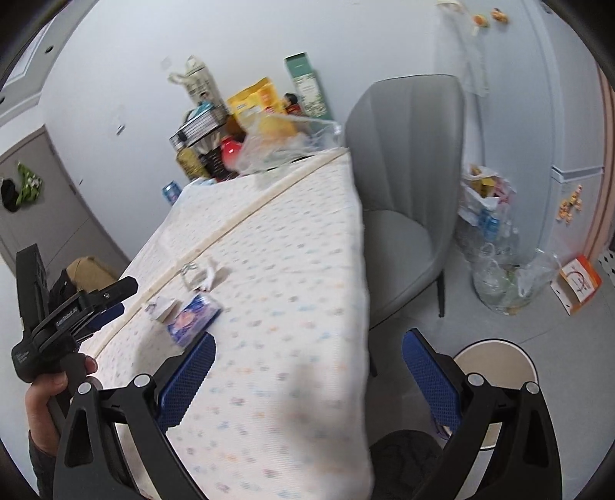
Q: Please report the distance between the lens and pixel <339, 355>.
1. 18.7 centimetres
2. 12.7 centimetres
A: 1
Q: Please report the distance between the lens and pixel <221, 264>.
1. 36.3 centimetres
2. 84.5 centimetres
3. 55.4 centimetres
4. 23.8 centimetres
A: 1
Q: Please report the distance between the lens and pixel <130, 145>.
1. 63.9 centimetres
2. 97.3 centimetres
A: 2
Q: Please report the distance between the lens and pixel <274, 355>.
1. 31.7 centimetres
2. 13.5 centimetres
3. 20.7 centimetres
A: 3
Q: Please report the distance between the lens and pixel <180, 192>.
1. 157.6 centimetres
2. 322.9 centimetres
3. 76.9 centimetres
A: 3
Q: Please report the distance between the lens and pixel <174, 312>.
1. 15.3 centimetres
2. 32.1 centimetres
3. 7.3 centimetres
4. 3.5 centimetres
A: 2
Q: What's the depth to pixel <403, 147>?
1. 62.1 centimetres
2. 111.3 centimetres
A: 1
